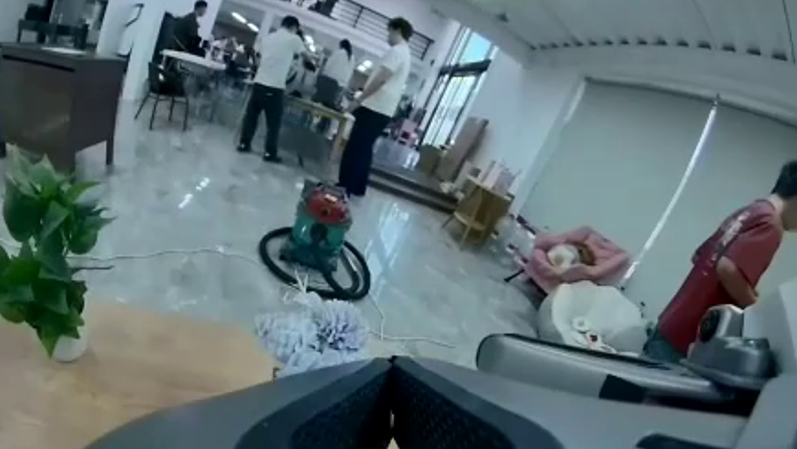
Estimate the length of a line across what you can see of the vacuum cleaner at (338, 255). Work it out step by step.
Physical size ≈ 56.3 cm
Edges: (295, 222), (369, 279)
Size in pixels = √((369 - 295)² + (279 - 222)²) = 93 px
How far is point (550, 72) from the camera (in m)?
3.256
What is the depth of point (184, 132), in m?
2.568
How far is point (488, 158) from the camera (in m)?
4.078
